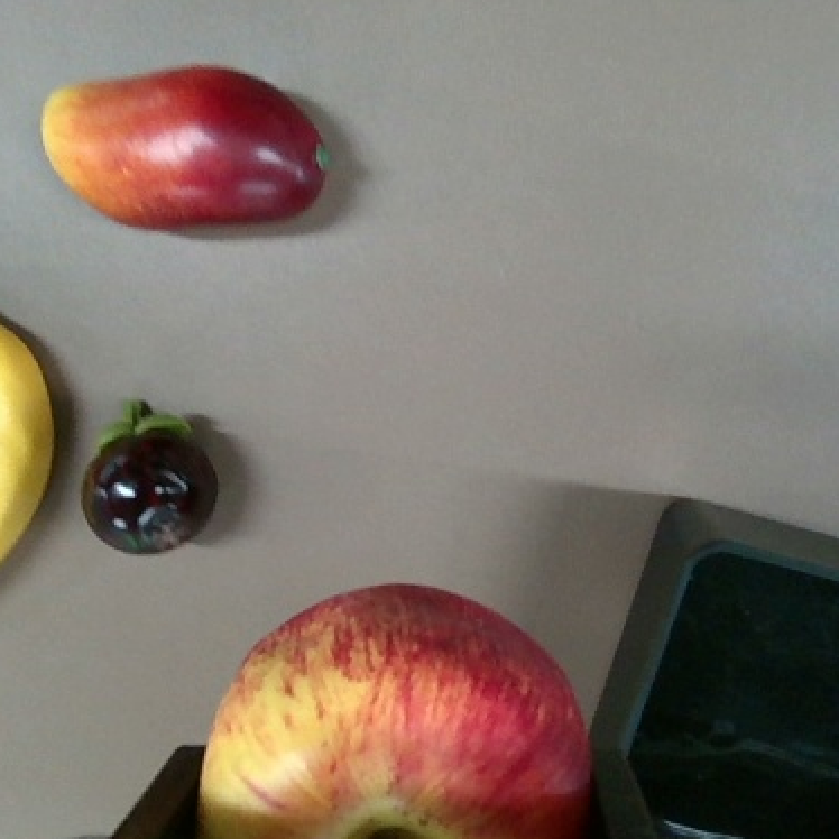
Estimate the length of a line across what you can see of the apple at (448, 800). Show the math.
Real span ~ 6.1 cm
Endpoints: (200, 800), (588, 800)
Apparent span = 588 - 200 = 388 px
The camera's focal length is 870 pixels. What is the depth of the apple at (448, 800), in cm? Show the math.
Depth = focal length * real span / apparent span = 870 * 6.1 / 388 = 13.7 cm
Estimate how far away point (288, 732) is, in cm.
13.1
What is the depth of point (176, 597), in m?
0.454
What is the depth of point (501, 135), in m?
0.381
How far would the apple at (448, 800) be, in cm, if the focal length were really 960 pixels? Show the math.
Depth = focal length * real span / apparent span = 960 * 6.1 / 388 = 15.1 cm
